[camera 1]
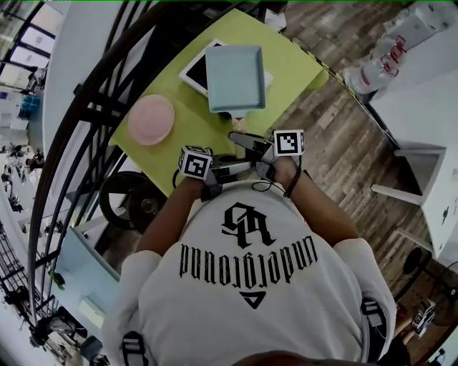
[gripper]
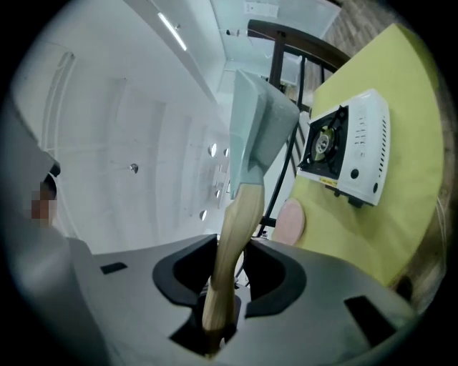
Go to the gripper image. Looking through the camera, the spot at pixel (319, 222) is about 34.3 cm away.
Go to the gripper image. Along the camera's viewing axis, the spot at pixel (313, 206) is 41.0 cm out.
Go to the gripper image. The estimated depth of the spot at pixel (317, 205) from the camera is 38.3 cm.
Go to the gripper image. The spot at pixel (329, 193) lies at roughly 32.7 cm from the camera.
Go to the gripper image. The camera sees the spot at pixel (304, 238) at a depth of 39.9 cm.
